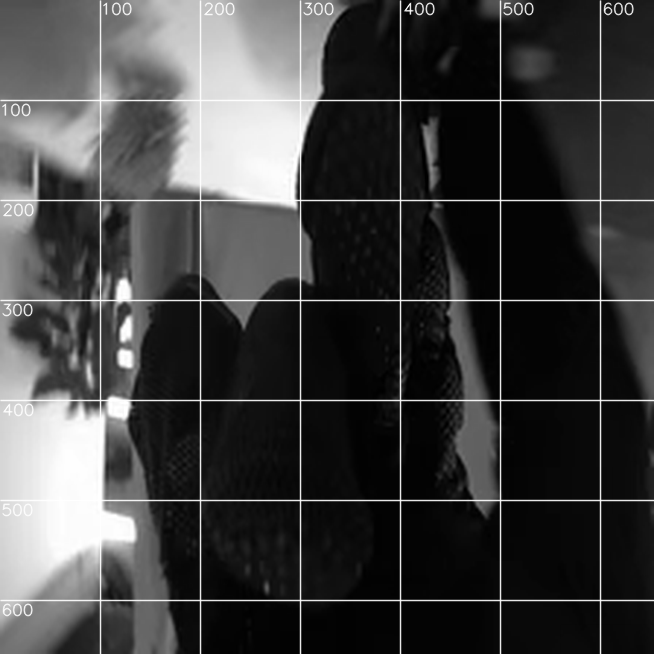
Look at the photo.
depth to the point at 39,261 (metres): 2.19
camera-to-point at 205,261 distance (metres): 1.26
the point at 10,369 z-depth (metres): 2.07
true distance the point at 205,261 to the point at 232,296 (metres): 0.13
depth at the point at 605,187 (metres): 0.12
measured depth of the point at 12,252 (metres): 2.05
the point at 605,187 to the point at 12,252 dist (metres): 2.84
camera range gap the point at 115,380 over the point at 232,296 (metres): 1.11
